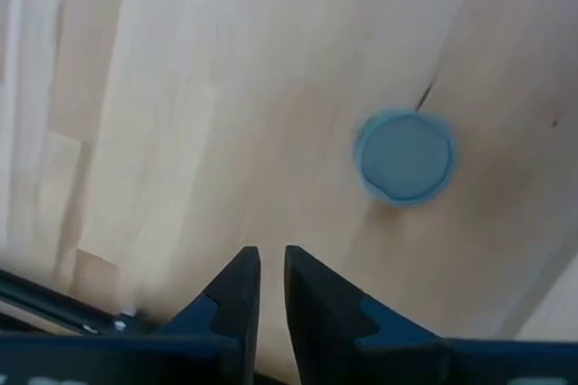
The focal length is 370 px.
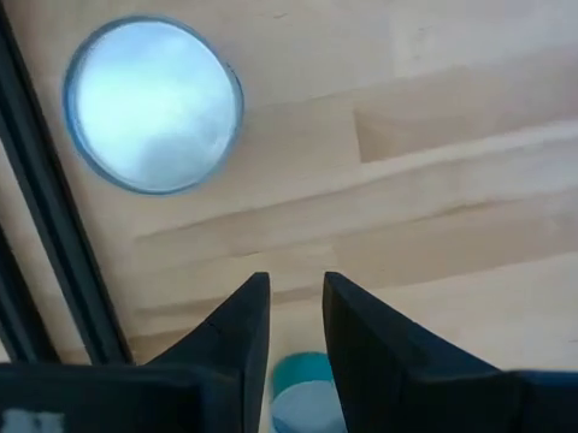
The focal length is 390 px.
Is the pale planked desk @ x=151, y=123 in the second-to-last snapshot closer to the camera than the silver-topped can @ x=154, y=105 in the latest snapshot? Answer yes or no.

no

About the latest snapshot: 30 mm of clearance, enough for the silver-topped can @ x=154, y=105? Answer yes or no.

no

